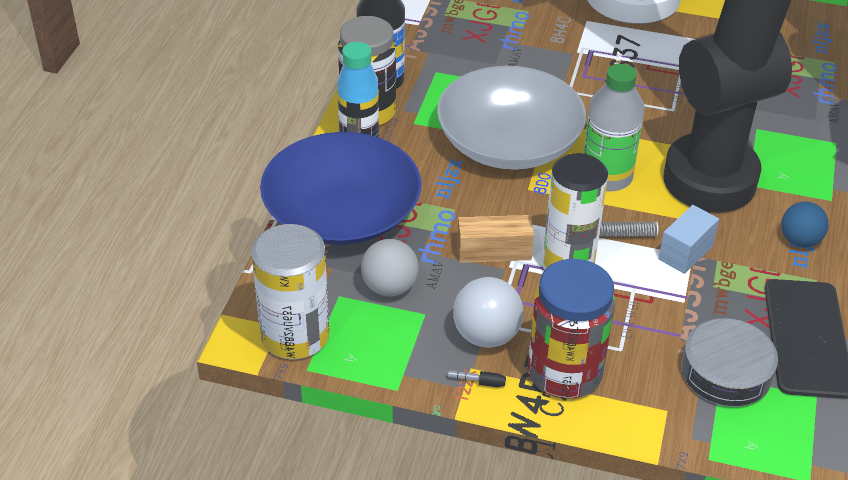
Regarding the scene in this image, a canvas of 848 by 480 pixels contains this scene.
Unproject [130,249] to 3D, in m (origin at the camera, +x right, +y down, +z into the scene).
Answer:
(-0.567, 0.018, 2.576)

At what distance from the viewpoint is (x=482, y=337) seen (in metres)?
1.24

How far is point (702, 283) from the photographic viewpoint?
1.34 meters

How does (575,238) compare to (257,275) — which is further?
(575,238)

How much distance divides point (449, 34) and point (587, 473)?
89.8 centimetres

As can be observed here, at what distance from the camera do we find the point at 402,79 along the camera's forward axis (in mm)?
1560

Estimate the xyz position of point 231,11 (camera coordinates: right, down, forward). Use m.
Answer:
(-0.454, -0.539, 3.141)

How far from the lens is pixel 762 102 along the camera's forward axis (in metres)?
1.55

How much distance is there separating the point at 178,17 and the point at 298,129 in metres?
0.51

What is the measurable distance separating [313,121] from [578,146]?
1436mm

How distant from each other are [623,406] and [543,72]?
0.45m

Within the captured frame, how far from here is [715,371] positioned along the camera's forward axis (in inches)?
47.81

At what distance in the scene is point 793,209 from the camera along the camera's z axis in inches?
53.54

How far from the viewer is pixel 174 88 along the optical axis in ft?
9.62

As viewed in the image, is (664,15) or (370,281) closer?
(370,281)

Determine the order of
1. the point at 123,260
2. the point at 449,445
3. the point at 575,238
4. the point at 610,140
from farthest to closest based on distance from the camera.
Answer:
the point at 123,260, the point at 449,445, the point at 610,140, the point at 575,238

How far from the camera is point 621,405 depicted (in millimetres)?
1229
